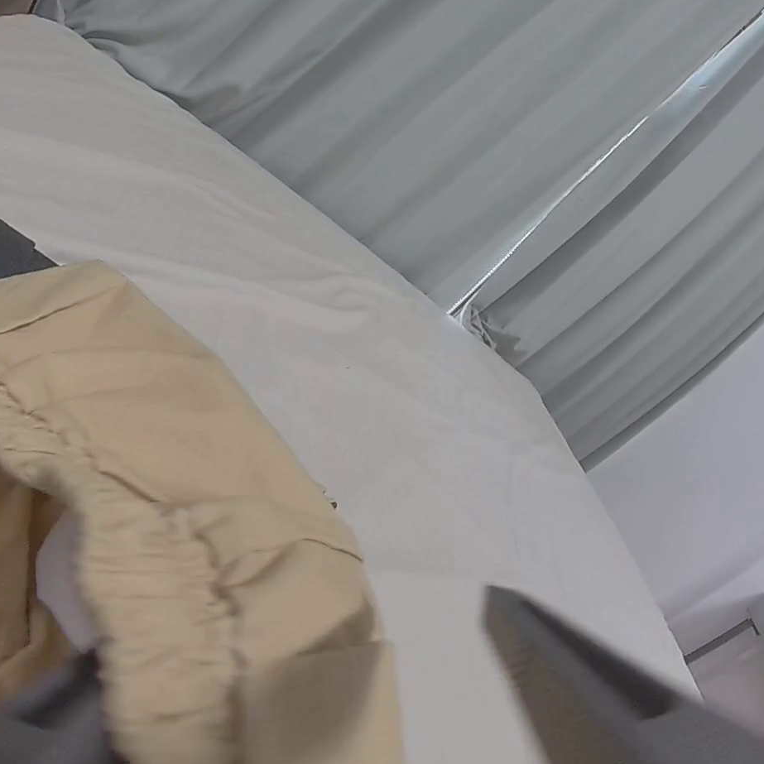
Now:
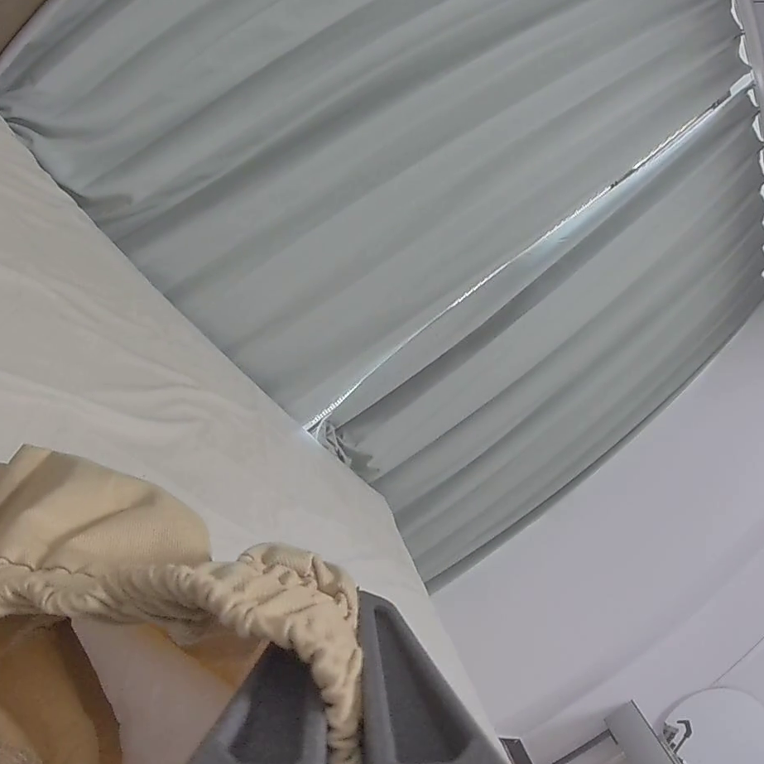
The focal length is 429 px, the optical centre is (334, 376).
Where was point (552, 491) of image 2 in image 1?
[696, 368]
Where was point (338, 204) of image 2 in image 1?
[464, 64]
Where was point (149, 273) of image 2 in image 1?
[271, 167]
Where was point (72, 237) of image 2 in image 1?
[190, 135]
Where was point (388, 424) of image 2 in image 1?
[534, 302]
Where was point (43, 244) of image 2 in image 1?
[166, 142]
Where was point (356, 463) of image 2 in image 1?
[502, 346]
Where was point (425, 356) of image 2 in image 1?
[570, 224]
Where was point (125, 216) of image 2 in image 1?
[236, 110]
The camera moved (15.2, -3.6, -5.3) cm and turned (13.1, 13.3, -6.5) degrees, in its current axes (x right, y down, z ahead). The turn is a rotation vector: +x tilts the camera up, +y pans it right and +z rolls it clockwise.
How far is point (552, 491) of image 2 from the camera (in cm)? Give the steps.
Match in image 1: (696, 368)
Lens distortion: too large to triangulate
Estimated depth: about 202.5 cm
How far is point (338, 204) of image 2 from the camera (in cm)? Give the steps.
Match in image 1: (464, 64)
Lens distortion: too large to triangulate
Estimated depth: about 115.5 cm
